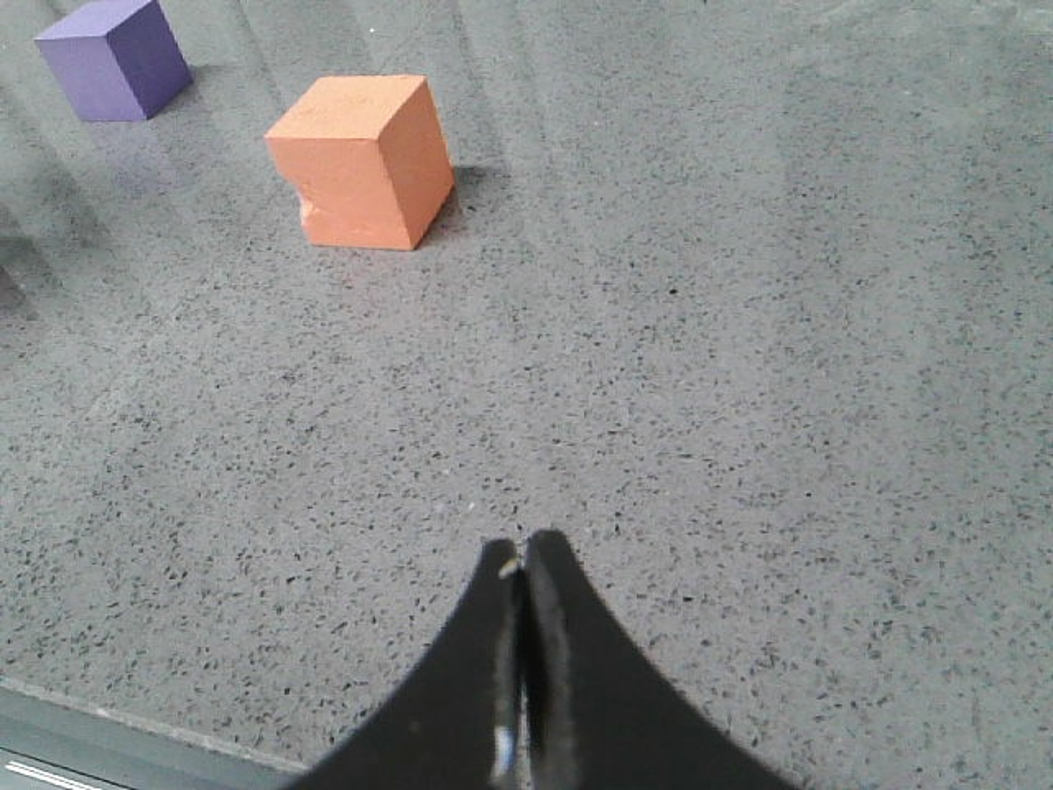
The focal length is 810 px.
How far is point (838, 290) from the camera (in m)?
0.331
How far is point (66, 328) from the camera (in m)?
0.401
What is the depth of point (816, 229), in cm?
36.1
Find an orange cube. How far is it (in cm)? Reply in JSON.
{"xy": [359, 147], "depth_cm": 36.3}
